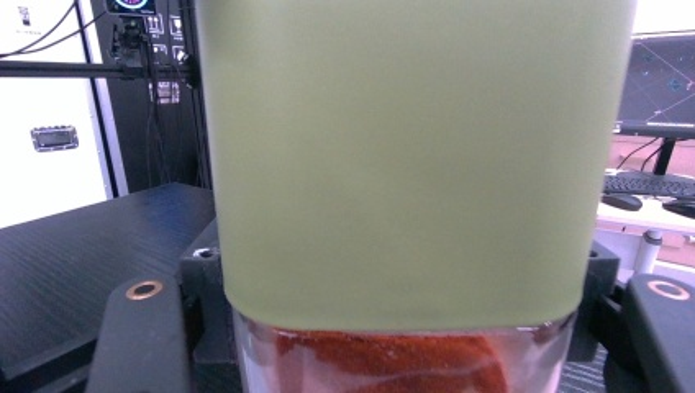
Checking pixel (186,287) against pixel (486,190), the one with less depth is pixel (486,190).
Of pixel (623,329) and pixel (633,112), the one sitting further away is pixel (633,112).
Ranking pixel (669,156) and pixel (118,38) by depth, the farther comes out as pixel (669,156).
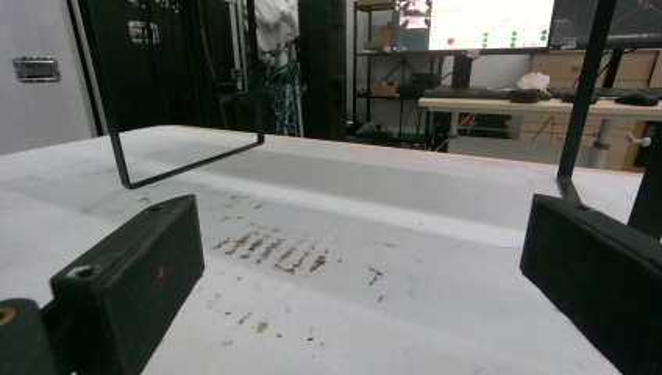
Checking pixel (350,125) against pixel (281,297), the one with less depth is pixel (281,297).
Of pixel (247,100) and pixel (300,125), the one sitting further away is pixel (300,125).
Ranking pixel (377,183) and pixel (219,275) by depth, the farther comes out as pixel (377,183).
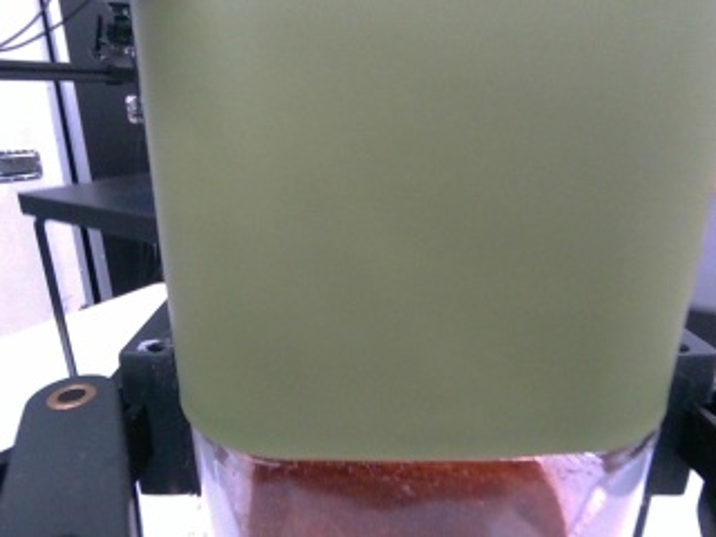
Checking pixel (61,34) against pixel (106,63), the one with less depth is pixel (106,63).
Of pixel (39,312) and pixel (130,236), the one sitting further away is pixel (39,312).
